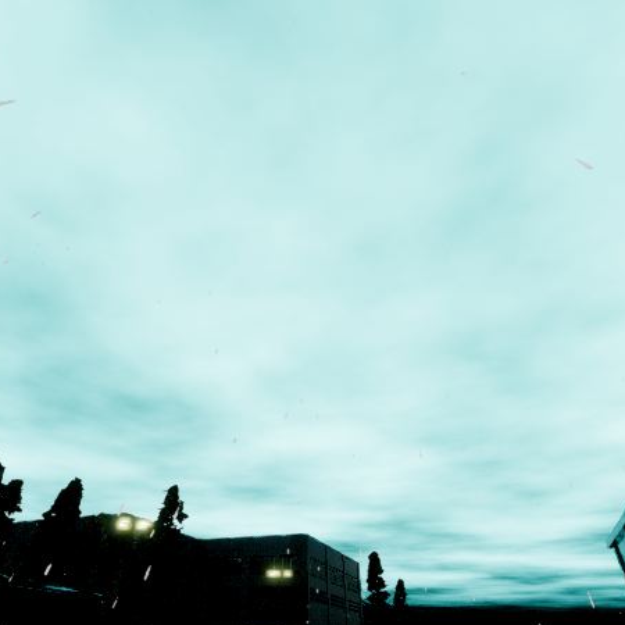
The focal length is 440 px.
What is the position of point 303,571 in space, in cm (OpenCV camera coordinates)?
(-174, 3160, 5652)

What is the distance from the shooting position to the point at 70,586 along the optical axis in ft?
55.6

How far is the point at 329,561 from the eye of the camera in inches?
2576

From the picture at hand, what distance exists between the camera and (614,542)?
60099 millimetres

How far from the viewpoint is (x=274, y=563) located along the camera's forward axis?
192ft

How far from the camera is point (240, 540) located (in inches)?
2408

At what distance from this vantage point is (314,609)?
56812 millimetres

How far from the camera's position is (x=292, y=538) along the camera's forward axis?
5924cm

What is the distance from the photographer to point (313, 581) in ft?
191

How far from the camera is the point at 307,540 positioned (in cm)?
5874
